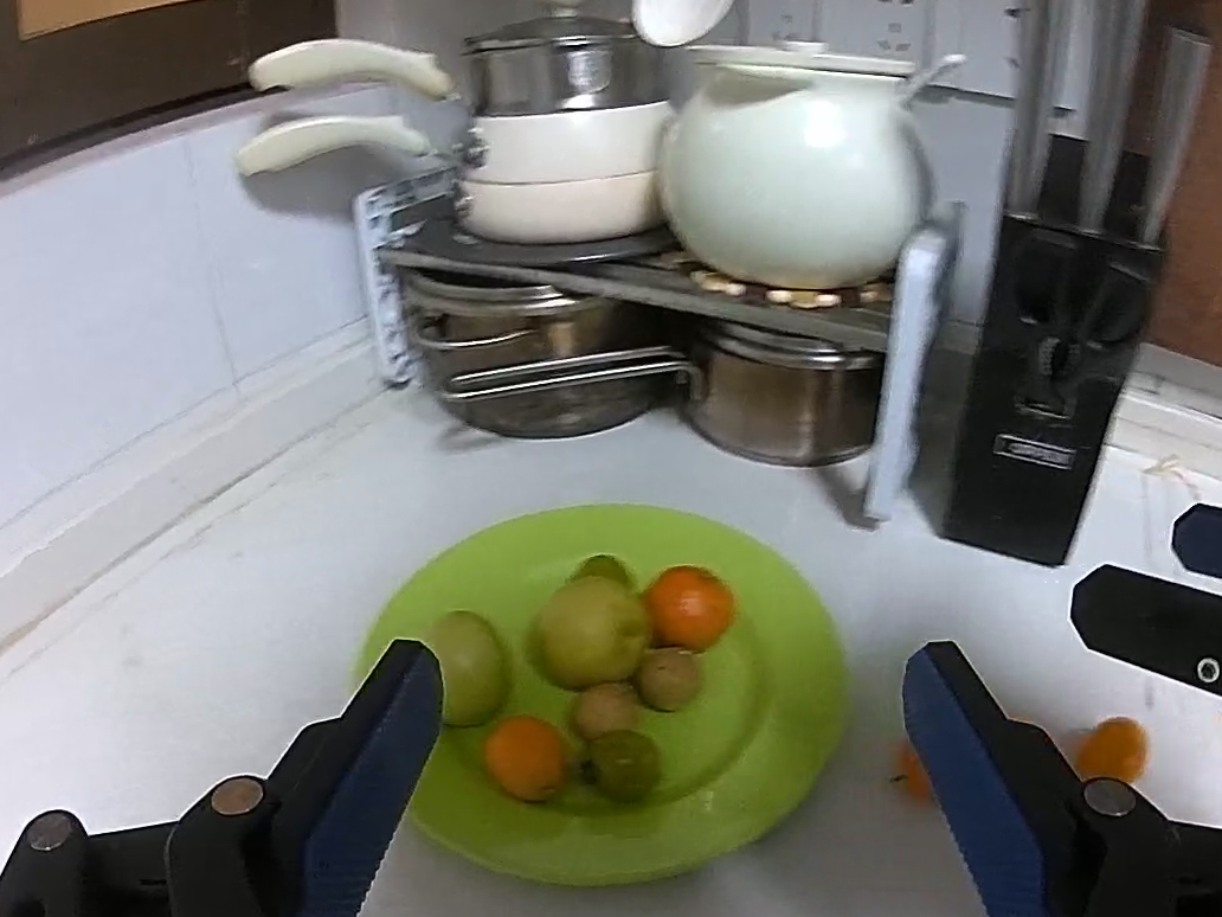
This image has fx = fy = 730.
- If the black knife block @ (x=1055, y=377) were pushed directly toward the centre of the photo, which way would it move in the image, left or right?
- Left.
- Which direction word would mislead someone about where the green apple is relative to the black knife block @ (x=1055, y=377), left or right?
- Right.
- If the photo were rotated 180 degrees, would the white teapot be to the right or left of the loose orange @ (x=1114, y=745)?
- Right.
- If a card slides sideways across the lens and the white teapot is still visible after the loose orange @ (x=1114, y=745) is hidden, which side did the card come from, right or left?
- Right.
